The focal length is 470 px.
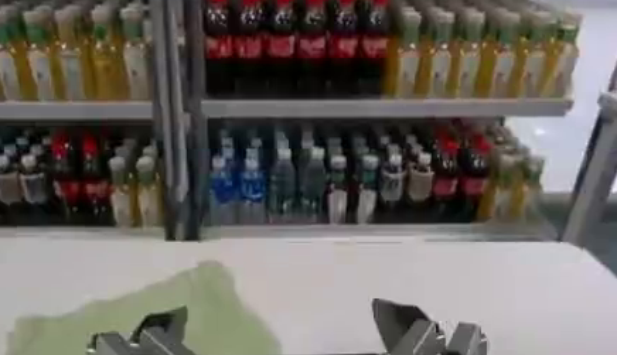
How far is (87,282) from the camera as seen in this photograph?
377 mm

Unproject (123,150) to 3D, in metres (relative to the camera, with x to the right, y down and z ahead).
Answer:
(-0.484, -0.070, 1.199)

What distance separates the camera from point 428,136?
52.13 inches

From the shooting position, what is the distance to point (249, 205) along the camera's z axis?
1206 millimetres

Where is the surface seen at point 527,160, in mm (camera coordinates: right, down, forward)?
(559, -40, 1257)

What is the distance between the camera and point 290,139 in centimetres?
130.7

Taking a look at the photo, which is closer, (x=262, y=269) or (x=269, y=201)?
(x=262, y=269)

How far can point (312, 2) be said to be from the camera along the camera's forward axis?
1.081 meters

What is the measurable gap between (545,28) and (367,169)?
0.506 meters

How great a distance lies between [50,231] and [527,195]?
123.7 cm

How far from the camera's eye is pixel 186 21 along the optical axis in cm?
101.2

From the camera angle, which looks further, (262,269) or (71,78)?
(71,78)

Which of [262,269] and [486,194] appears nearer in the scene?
[262,269]

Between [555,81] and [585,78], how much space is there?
0.657 meters

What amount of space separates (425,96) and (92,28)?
791mm

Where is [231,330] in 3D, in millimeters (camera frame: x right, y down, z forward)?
(-57, 113, 336)

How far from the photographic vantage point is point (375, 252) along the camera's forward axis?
0.446 meters

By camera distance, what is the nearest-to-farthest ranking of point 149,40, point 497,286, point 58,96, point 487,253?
point 497,286, point 487,253, point 149,40, point 58,96

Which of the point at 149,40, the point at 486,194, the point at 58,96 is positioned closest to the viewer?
the point at 149,40

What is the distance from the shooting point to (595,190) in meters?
1.085

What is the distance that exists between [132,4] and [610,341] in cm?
107.8

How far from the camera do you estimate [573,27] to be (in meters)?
1.141

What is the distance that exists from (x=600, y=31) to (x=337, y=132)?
988 mm
